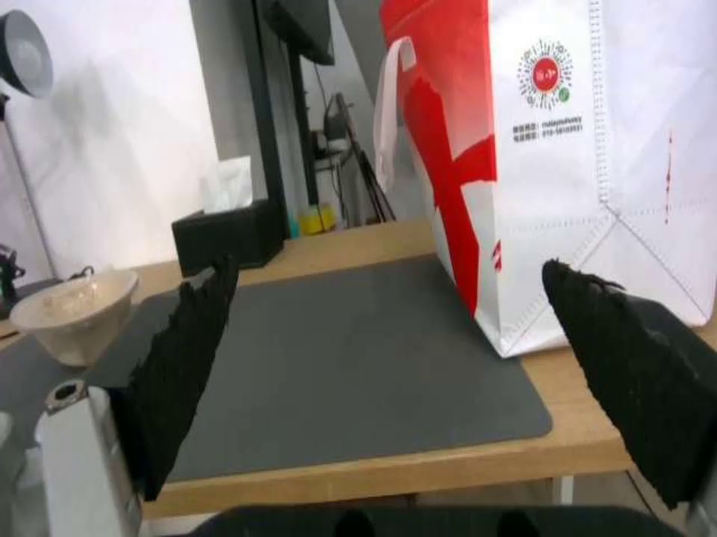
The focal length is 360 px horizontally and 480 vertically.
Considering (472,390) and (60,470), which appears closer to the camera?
(60,470)

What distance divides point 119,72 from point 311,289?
69.5cm

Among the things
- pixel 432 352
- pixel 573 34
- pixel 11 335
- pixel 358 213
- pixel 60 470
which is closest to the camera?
pixel 60 470

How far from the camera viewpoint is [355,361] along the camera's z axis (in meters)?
0.413

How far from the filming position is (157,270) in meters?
0.909

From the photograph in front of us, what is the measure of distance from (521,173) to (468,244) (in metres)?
0.071

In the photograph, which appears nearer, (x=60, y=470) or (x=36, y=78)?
(x=60, y=470)

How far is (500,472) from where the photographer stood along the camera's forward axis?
29.1 cm

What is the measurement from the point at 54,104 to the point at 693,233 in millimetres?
1261

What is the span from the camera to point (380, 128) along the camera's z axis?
1.311 ft

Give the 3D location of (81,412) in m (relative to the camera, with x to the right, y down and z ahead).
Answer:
(-0.052, 0.020, 0.067)

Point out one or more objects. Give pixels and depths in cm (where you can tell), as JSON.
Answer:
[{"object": "bowl", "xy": [75, 313]}, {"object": "bag", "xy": [582, 150], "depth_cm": 31.7}]

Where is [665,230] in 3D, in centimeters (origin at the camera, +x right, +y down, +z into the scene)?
(27.9, -2.6, 32.8)

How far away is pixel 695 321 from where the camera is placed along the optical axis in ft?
1.143

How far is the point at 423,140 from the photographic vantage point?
15.23 inches

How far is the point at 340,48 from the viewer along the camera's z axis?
285.4 cm

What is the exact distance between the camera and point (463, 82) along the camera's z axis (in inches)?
13.13

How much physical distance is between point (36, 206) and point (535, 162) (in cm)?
122.4
